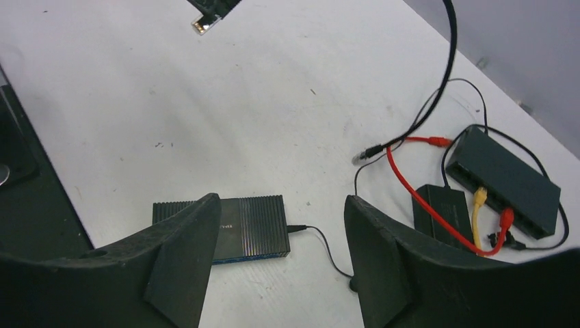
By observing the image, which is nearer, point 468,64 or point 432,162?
point 432,162

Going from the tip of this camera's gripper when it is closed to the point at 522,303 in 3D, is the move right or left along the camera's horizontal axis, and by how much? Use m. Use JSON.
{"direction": "right", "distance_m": 0.037}

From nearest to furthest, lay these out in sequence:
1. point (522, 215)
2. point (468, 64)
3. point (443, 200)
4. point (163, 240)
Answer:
1. point (163, 240)
2. point (443, 200)
3. point (522, 215)
4. point (468, 64)

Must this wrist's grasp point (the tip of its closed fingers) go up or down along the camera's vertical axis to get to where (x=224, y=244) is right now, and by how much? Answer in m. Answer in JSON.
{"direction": "down", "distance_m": 0.065}

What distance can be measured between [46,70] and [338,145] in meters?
0.40

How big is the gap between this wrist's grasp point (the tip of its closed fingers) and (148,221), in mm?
234

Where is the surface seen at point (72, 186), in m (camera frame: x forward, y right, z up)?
(0.323, -0.237, -0.025)

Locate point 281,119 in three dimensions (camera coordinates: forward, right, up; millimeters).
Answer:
(425, -9, 62)

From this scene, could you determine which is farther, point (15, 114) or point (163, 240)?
point (15, 114)

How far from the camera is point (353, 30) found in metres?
0.56

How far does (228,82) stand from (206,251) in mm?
354

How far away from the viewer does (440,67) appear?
55.9cm

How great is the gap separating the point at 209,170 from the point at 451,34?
565 millimetres

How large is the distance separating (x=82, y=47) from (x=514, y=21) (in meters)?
0.71

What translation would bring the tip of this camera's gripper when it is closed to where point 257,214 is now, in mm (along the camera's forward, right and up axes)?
(176, -30, -38)

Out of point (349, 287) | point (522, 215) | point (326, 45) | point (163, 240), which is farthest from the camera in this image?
point (326, 45)

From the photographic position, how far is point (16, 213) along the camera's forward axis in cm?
29.9

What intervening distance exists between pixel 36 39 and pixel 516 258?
72.0 centimetres

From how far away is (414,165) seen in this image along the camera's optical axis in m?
0.44

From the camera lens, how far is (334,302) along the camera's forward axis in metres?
0.33

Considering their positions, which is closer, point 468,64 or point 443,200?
point 443,200

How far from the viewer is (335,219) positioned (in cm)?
37.1

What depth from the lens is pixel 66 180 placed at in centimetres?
32.5

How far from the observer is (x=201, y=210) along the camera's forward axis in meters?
0.12

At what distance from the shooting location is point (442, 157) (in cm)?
45.4

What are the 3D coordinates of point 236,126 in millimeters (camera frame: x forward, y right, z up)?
(403, -69, 50)
